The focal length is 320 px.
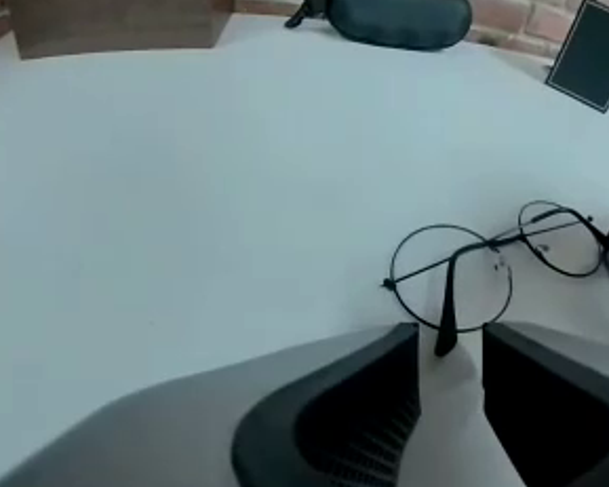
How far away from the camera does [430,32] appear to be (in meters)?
0.268

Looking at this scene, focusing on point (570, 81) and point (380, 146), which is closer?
point (380, 146)

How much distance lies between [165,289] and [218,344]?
0.105 ft

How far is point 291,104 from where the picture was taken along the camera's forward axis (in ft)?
0.713

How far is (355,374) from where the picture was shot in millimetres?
81

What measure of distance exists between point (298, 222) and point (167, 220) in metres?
0.061

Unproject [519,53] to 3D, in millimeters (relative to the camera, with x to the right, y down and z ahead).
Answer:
(296, -280, 337)

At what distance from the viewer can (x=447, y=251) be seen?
0.466 ft

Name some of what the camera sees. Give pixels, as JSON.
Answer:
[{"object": "black glasses case", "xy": [388, 11]}]

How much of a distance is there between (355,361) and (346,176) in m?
0.111

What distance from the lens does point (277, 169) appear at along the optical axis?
0.178 m

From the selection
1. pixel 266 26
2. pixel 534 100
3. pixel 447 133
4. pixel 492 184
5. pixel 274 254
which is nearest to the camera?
pixel 274 254

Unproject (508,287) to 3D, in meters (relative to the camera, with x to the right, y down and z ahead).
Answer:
(0.090, 0.025, 0.128)

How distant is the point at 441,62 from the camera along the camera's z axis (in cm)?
28.3

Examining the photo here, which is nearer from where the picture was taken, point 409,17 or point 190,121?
point 190,121

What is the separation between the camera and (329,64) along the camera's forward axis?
0.260 meters

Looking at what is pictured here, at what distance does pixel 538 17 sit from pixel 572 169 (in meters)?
0.354

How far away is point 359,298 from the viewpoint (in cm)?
13.2
